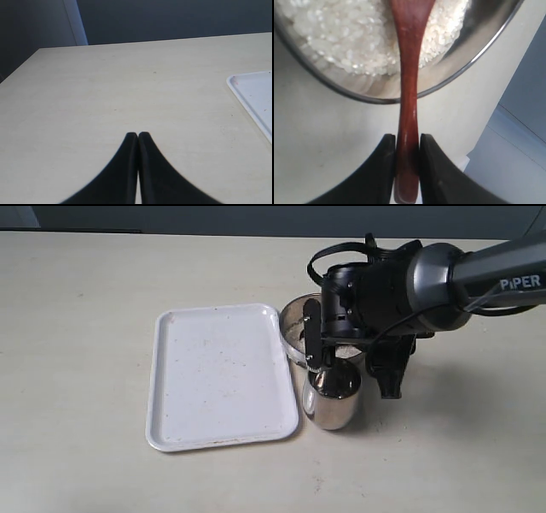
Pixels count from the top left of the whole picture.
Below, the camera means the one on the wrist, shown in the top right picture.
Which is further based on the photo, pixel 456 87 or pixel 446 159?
pixel 456 87

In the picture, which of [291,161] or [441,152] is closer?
[441,152]

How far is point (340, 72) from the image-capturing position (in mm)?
86

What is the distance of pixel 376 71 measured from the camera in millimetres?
103

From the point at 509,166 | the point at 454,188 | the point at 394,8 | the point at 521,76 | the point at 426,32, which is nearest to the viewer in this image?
the point at 454,188

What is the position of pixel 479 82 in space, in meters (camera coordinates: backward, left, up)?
(-0.342, -0.113, 0.018)

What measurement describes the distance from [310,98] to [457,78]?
19.1cm

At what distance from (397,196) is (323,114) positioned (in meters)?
0.10

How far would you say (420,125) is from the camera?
0.974 feet

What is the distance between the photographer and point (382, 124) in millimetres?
233

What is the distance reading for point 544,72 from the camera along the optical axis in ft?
2.17

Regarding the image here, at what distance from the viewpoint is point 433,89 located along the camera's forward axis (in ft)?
0.38

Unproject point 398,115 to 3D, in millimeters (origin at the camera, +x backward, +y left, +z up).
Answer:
(-244, 13, -26)

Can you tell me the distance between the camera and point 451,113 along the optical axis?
0.35m

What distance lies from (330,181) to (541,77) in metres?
0.69

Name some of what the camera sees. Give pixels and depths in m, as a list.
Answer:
- steel bowl (467, 59): 0.125 m
- reddish-brown wooden spoon (409, 85): 0.098 m
- white rice (338, 38): 0.080 m

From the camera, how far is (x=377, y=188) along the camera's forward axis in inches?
2.61

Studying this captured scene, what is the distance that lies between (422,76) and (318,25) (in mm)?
63
